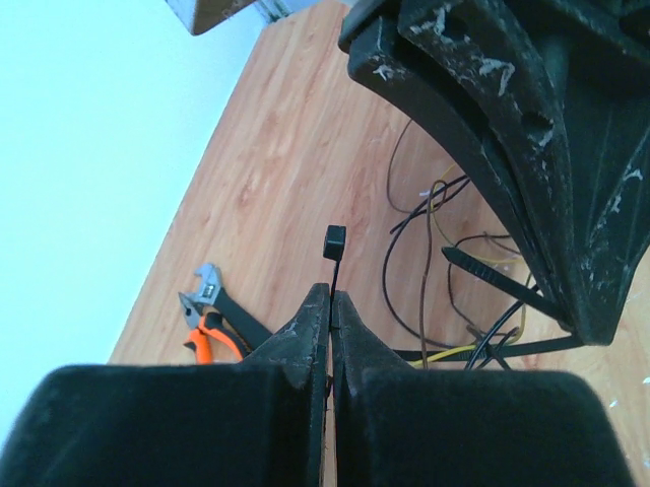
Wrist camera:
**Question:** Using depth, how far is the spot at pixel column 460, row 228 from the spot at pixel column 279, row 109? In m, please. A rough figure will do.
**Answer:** I'd say 0.35 meters.

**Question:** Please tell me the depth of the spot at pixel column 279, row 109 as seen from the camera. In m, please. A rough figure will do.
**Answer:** That's 0.55 meters.

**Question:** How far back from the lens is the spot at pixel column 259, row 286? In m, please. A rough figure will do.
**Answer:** About 0.41 meters.

